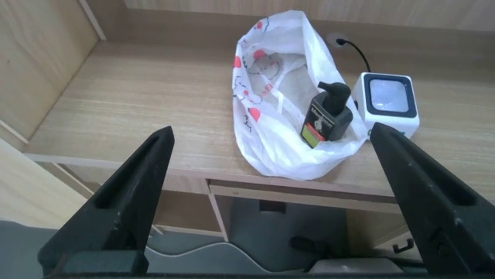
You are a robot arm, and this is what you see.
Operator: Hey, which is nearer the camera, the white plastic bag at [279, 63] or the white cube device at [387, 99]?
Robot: The white cube device.
